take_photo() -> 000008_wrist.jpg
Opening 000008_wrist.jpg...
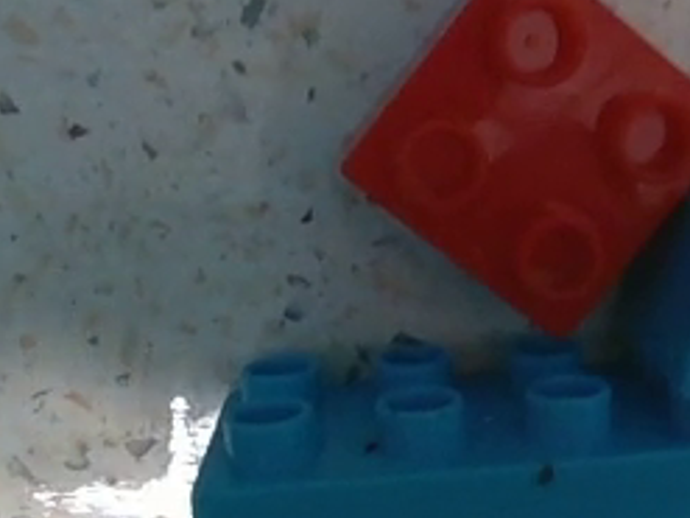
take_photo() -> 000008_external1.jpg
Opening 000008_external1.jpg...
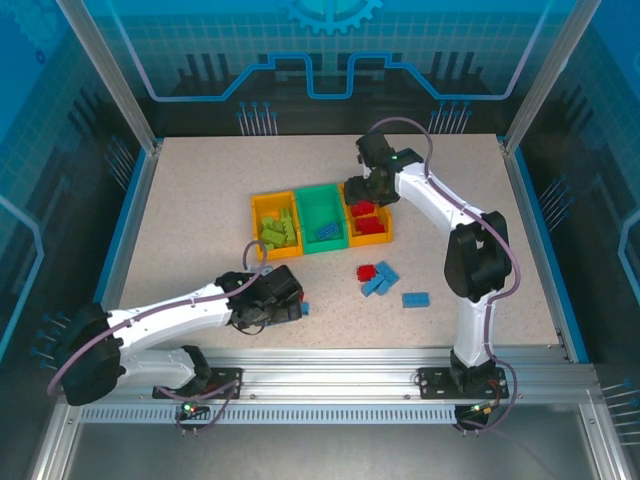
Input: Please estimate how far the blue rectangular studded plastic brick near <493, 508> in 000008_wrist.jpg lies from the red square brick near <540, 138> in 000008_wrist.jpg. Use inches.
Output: 1.5 inches
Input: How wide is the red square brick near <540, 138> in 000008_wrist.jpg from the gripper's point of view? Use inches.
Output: 1.2 inches
